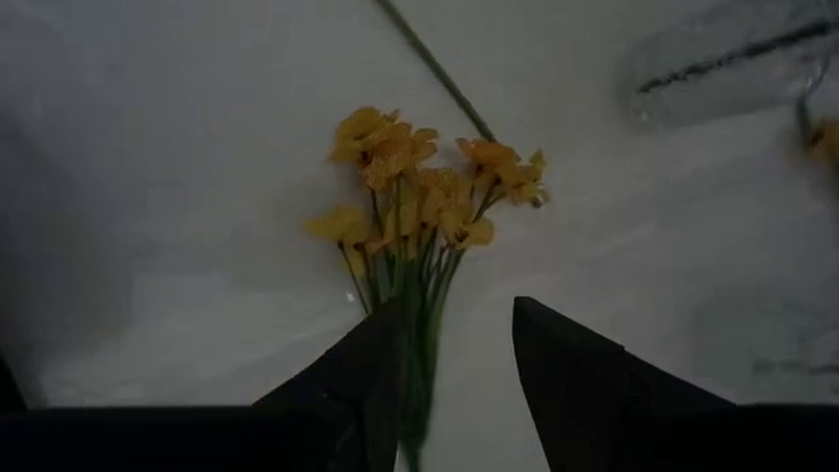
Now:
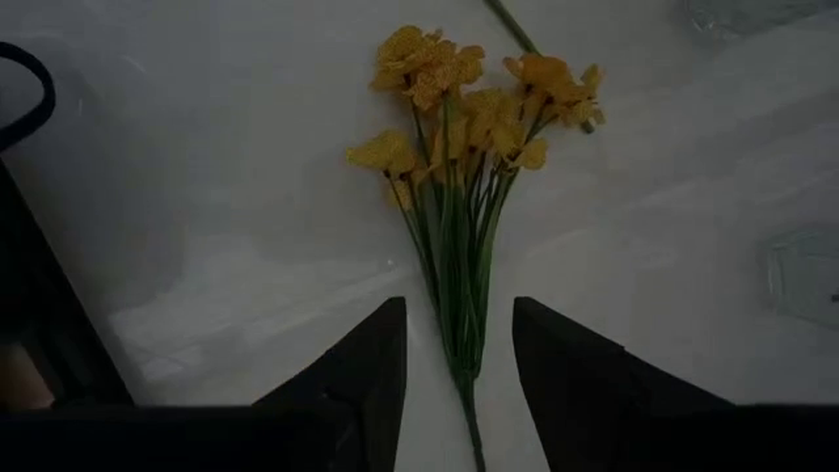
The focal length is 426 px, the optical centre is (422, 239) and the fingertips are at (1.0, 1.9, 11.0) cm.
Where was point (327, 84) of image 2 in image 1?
[286, 155]
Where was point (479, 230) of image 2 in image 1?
[428, 301]
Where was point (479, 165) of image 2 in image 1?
[430, 238]
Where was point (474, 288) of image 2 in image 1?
[422, 356]
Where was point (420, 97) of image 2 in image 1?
[373, 178]
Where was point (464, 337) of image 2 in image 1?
[412, 407]
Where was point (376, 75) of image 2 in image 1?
[334, 151]
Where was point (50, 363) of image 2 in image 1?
out of view
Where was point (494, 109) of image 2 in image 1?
[446, 188]
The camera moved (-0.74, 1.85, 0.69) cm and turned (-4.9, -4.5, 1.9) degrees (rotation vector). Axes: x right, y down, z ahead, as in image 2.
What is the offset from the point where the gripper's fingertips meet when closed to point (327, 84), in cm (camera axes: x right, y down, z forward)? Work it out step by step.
Same point in image 1: (286, 155)
Lens distortion: small
With the camera's turn undone = (286, 155) rotated by (4.9, 4.5, -1.9) degrees = (316, 123)
Parallax in y = 123 − 84 = 39 px
Pixels from centre = 123 − 239 = -116 px
Depth = (focal length × move down − pixels from centre × move ahead) / parallax = (426 × 1.85 − (-116) × 0.69) / 39 = (788.1 − (-80.04)) / 39 = 868.14 / 39 = 22.3 cm
Right of the camera = (x − centre x) × depth / focal length = (327 − 422) × 22.3 / 426 = -5.0 cm
Down from the camera = (y − centre y) × depth / focal length = (84 − 239) × 22.3 / 426 = -8.1 cm
From the fingertips = (right, down, depth) − fingertips = (-5.0, -8.1, 22.3) − (1.0, 1.9, 11.0) = (-6.0, -10.0, 11.3) cm
Is that point where the fingertips would close? no
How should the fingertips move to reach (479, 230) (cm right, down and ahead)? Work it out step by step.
Same point in image 1: (428, 301)
Lens distortion: small
With the camera's turn undone = (428, 301) rotated by (4.9, 4.5, -1.9) degrees = (463, 264)
Parallax in y = 264 − 230 = 34 px
Pixels from centre = 264 − 239 = 25 px
Depth = (focal length × move down − pixels from centre × move ahead) / parallax = (426 × 1.85 − 25 × 0.69) / 34 = (788.1 − 17.25) / 34 = 770.85 / 34 = 22.7 cm
Right of the camera = (x − centre x) × depth / focal length = (479 − 422) × 22.7 / 426 = 3.0 cm
Down from the camera = (y − centre y) × depth / focal length = (230 − 239) × 22.7 / 426 = -0.5 cm
From the fingertips = (right, down, depth) − fingertips = (3.0, -0.5, 22.7) − (1.0, 1.9, 11.0) = (2.0, -2.4, 11.7) cm
Is that point where the fingertips would close? no
